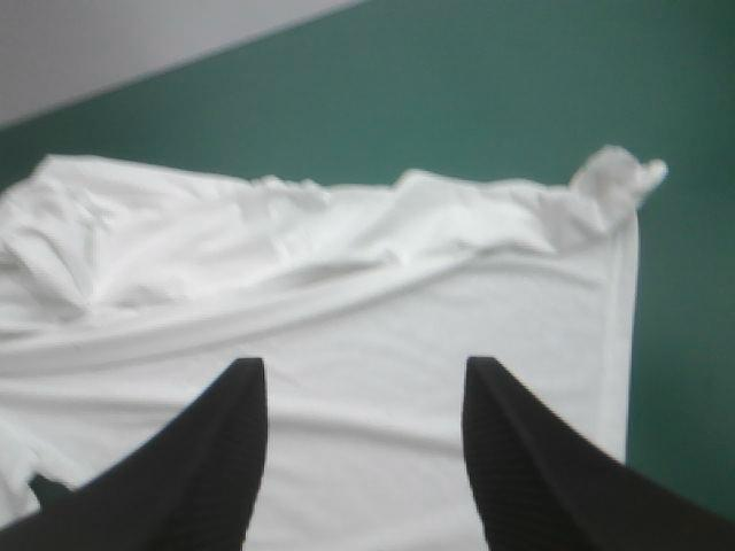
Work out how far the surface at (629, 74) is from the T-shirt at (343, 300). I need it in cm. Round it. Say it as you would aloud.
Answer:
thirty-eight centimetres
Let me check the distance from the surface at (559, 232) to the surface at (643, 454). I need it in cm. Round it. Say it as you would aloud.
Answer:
eighteen centimetres
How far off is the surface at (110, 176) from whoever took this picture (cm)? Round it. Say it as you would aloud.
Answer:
fifty-two centimetres
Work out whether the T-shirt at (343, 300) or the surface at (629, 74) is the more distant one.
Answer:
the surface at (629, 74)
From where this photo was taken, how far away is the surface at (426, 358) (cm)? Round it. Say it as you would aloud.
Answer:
forty-five centimetres
